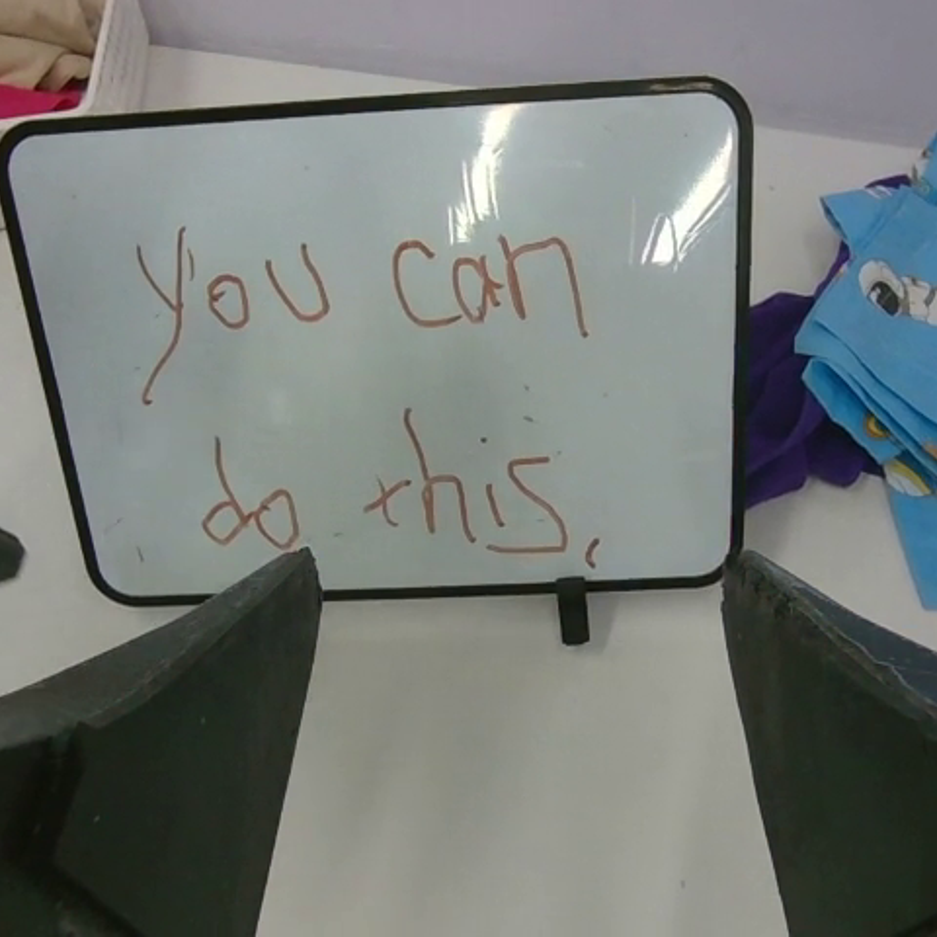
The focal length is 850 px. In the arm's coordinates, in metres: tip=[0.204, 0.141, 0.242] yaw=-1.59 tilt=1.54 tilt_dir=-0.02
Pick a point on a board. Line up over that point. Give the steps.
Board: pixel (389, 301)
Going straight down, the gripper lands at: (540, 871)
Error right in the image ≈ -0.058 m
Error up in the image ≈ 0.186 m
Image right, in the arm's axes = (cos(yaw), sin(yaw)) = (cos(-1.59), sin(-1.59)) = (-0.019, -1.000)
Image up, in the arm's axes = (-sin(yaw), cos(yaw)) = (1.000, -0.019)
Move = error right * image right + error up * image up = -0.058 * (-0.019, -1.000) + 0.186 * (1.000, -0.019) = (0.187, 0.054) m
New position = tip + move = (0.204, 0.141) + (0.187, 0.054) = (0.391, 0.195) m
Length of the move = sqrt(0.187^2 + 0.054^2) = 0.195 m
Lined up before moving (within 0.02 m)? 0.195 >= 0.02, so no
